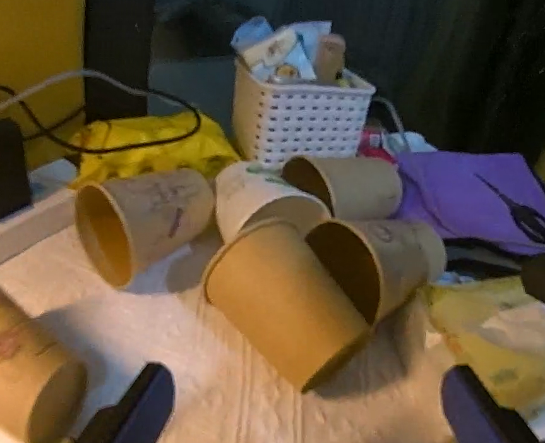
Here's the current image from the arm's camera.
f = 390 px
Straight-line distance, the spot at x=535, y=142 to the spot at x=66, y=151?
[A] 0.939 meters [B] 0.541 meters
[A] 0.939 meters

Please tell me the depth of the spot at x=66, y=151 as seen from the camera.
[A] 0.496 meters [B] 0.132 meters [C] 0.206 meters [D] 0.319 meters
[D] 0.319 meters

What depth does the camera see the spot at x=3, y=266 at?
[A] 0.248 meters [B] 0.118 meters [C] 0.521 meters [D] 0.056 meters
[A] 0.248 meters

